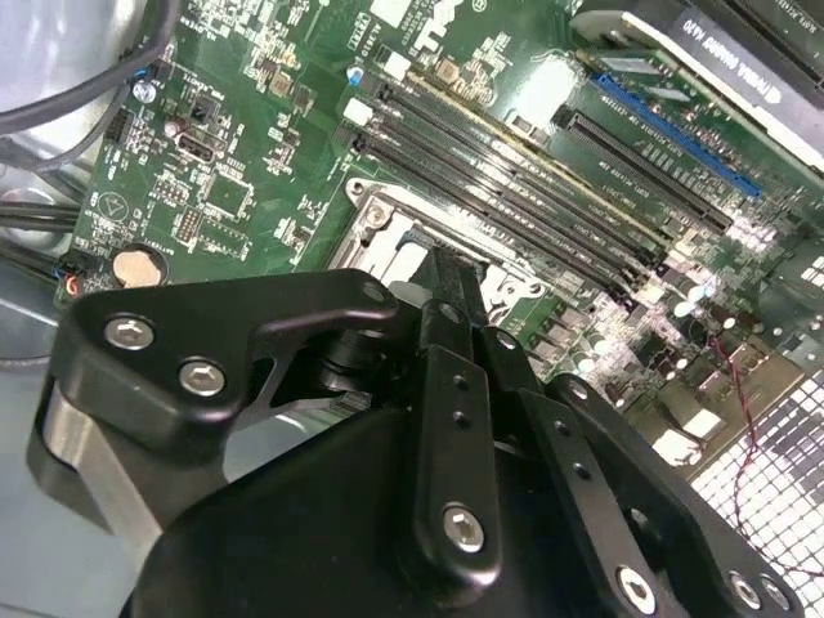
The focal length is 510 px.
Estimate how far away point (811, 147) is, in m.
0.145
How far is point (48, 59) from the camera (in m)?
0.201
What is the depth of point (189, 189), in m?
0.214
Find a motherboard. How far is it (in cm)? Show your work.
Position in the image: (299, 134)
Edges: (118, 115), (804, 244)
Size in the image = √((804 - 118)² + (244 - 115)²) = 698 px
Actual size ≈ 30.7 cm
Distance = focal length · actual size / size in the image = 510 · 30.7 / 698 = 22.4 cm
